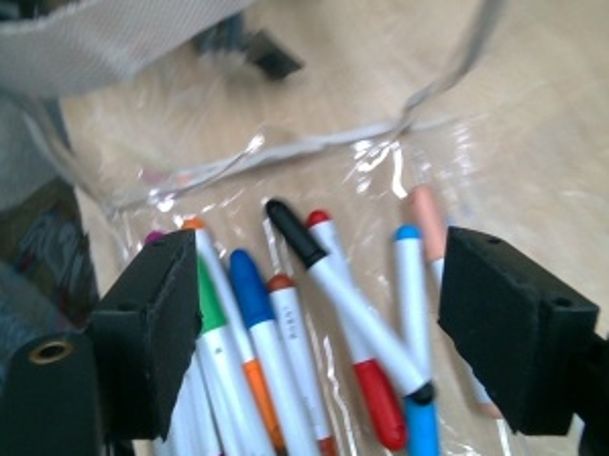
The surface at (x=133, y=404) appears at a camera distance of 0.07 m.
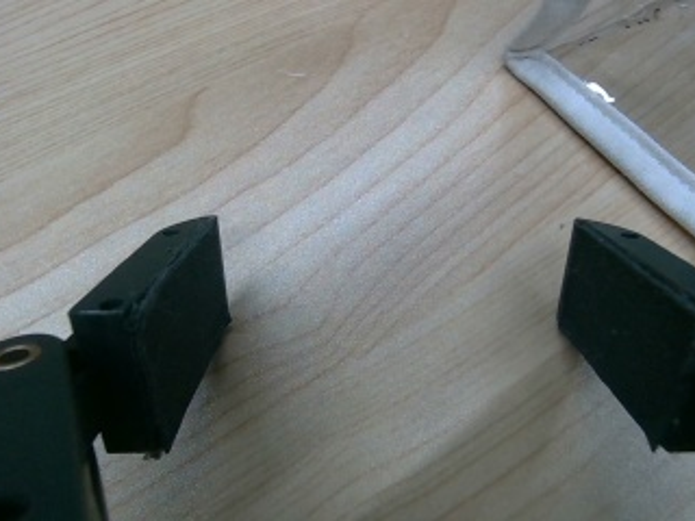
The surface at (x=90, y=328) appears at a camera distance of 0.06 m.
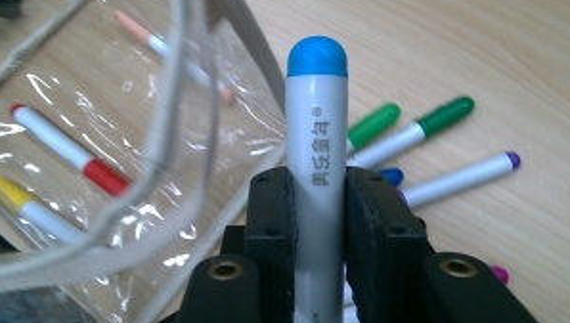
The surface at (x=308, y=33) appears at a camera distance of 0.35 m.
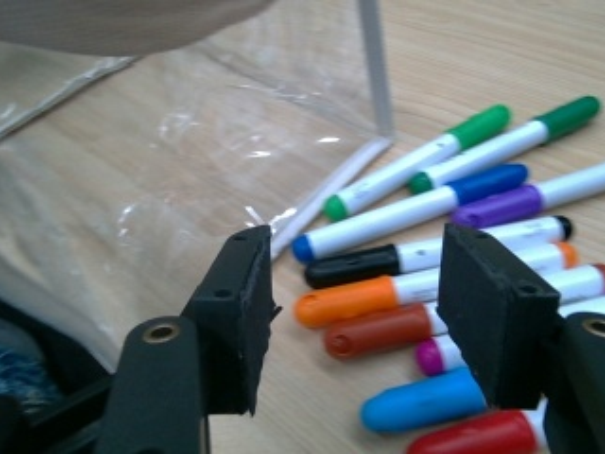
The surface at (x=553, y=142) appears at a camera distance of 0.24 m.
